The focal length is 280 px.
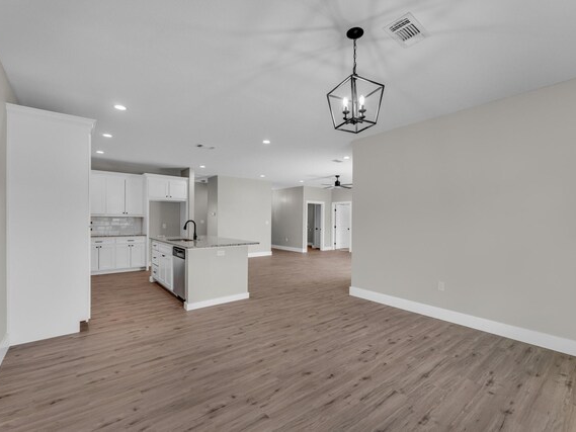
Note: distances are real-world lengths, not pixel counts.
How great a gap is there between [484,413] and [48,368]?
11.7 ft

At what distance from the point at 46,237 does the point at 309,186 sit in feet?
29.0

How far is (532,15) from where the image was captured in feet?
6.16

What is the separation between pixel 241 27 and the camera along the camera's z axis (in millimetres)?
2083

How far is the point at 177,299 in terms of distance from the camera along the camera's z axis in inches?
179

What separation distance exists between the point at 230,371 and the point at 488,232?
325cm

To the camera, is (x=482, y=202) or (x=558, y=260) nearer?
(x=558, y=260)

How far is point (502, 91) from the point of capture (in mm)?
2981

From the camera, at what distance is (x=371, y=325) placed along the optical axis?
349cm

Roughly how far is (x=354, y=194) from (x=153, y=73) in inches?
134

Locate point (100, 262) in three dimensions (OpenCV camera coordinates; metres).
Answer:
(-4.26, 1.06, 6.44)

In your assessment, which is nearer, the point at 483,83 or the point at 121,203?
the point at 483,83

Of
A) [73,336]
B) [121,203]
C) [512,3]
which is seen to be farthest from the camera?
[121,203]

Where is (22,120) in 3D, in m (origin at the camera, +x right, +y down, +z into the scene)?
(-2.75, -0.99, 2.95)

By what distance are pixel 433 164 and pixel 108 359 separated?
4406 millimetres

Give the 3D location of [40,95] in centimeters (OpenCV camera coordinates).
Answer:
(-287, -140, 331)

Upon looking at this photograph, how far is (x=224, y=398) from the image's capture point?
209 cm

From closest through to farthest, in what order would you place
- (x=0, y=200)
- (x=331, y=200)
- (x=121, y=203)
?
(x=0, y=200), (x=121, y=203), (x=331, y=200)

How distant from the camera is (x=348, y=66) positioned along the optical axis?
2576 mm

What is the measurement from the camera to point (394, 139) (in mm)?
4253

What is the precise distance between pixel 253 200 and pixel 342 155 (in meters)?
4.58

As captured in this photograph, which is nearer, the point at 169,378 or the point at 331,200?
the point at 169,378

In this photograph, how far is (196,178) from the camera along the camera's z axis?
9.71 meters
